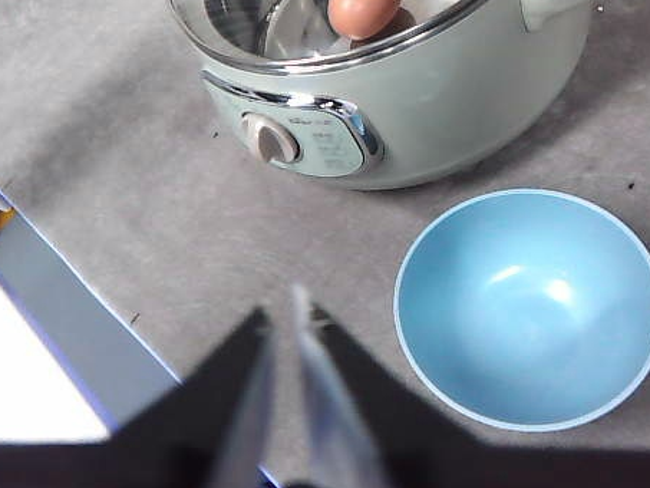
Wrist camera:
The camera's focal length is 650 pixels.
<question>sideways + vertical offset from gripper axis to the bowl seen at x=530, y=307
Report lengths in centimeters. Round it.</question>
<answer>13 right; 11 down</answer>
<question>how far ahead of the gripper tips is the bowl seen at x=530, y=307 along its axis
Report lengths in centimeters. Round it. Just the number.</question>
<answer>18</answer>
